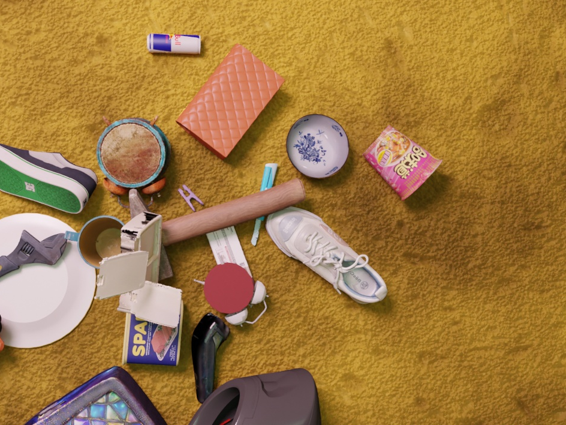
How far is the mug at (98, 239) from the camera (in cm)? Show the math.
Edge pixels: (80, 254), (123, 222)
Actual size parallel to the image plane ≈ 8.8 cm
Size in pixels = √((123 - 80)² + (254 - 222)²) = 54 px
Focal length ≈ 550 px
Depth = focal length × actual size / size in pixels = 550 × 8.8 / 54 = 89.6 cm
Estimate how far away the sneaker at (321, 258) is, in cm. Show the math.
Edge pixels: (272, 213), (385, 296)
Actual size parallel to the image plane ≈ 24.1 cm
Size in pixels = √((385 - 272)² + (296 - 213)²) = 140 px
Depth = focal length × actual size / size in pixels = 550 × 24.1 / 140 = 94.7 cm
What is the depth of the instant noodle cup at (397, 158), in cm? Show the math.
Edge pixels: (377, 137), (424, 182)
Actual size parallel to the image plane ≈ 11.5 cm
Size in pixels = √((424 - 377)² + (182 - 137)²) = 65 px
Depth = focal length × actual size / size in pixels = 550 × 11.5 / 65 = 97.3 cm
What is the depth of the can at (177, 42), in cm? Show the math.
Edge pixels: (147, 43), (201, 44)
Actual size parallel to the image plane ≈ 9.6 cm
Size in pixels = √((201 - 147)² + (44 - 43)²) = 54 px
Depth = focal length × actual size / size in pixels = 550 × 9.6 / 54 = 97.8 cm
